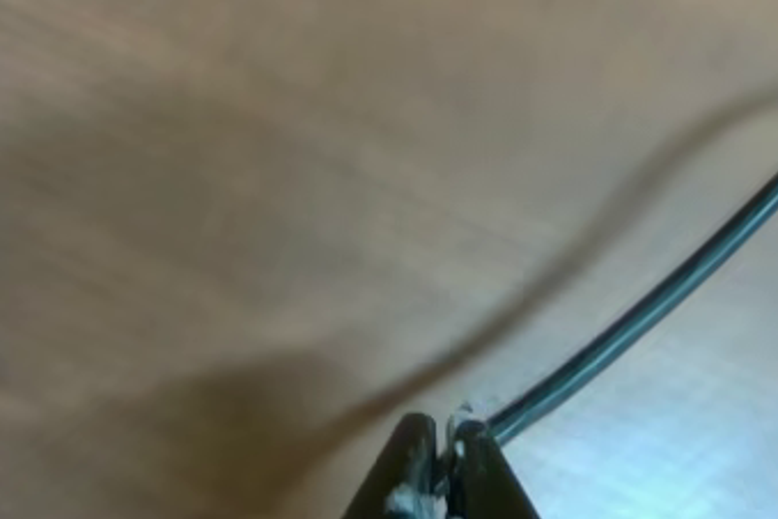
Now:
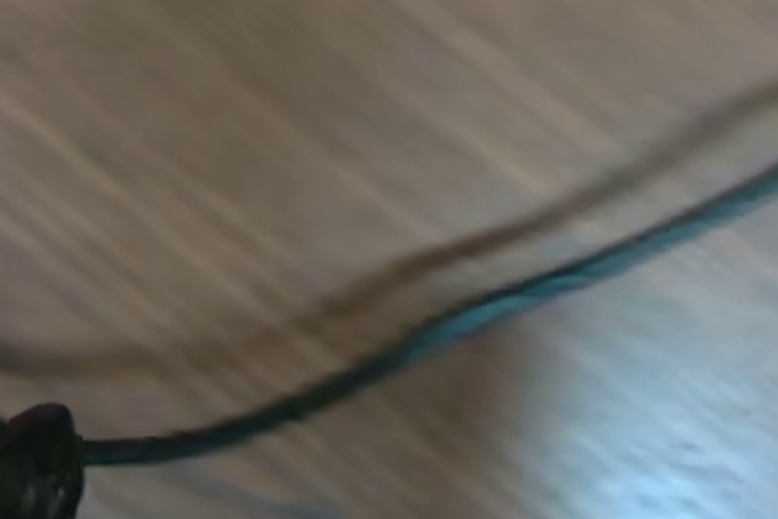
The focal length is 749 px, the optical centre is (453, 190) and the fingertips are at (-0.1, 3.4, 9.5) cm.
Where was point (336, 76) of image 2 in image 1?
[240, 225]
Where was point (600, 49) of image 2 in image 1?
[514, 136]
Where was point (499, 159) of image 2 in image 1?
[435, 273]
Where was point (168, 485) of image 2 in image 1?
out of view
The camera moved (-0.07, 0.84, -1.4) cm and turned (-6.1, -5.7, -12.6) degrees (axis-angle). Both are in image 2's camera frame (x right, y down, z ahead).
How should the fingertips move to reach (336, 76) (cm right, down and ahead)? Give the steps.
Same point in image 1: (240, 225)
Lens distortion: small
Corrected for the turn = (240, 225) rotated by (6.1, 5.7, 12.6) degrees = (324, 107)
Disparity in y = 107 - 76 = 31 px
Pixels from centre = 107 - 190 = -83 px
Depth = (focal length * move down - pixels from centre * move ahead) / disparity = (749 * 0.84 - (-83) * (-1.4)) / 31 = (629.16 - 116.2) / 31 = 512.96 / 31 = 16.5 cm
Right of the camera = (x - centre x) * depth / focal length = (336 - 453) * 16.5 / 749 = -2.6 cm
Down from the camera = (y - centre y) * depth / focal length = (76 - 190) * 16.5 / 749 = -2.5 cm
From the fingertips = (right, down, depth) - fingertips = (-2.6, -2.5, 16.5) - (-0.1, 3.4, 9.5) = (-2.5, -5.9, 7.0) cm
If I closed now, would that point be between the fingertips? no
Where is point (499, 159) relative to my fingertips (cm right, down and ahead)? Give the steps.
Same point in image 1: (435, 273)
Lens distortion: small
Corrected for the turn = (435, 273) rotated by (6.1, 5.7, 12.6) degrees = (500, 196)
Disparity in y = 196 - 159 = 37 px
Pixels from centre = 196 - 190 = 6 px
Depth = (focal length * move down - pixels from centre * move ahead) / disparity = (749 * 0.84 - 6 * (-1.4)) / 37 = (629.16 - (-8.4)) / 37 = 637.56 / 37 = 17.2 cm
Right of the camera = (x - centre x) * depth / focal length = (499 - 453) * 17.2 / 749 = 1.1 cm
Down from the camera = (y - centre y) * depth / focal length = (159 - 190) * 17.2 / 749 = -0.7 cm
From the fingertips = (right, down, depth) - fingertips = (1.1, -0.7, 17.2) - (-0.1, 3.4, 9.5) = (1.2, -4.1, 7.7) cm
If I closed now, would that point be between the fingertips? no
